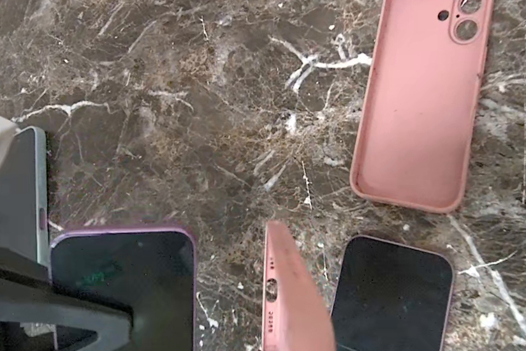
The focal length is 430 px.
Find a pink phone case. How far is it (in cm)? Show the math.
Pixel: (419, 106)
Opposite edges: (370, 77), (478, 96)
Size in the image = sqrt((478 - 370)^2 + (96 - 77)^2) = 110 px
Actual size: about 7.4 cm
Depth = focal length * actual size / size in the image = 430 * 7.4 / 110 = 28.9 cm
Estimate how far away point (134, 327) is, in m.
0.232
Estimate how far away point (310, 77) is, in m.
0.330
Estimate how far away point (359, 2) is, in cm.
32.7
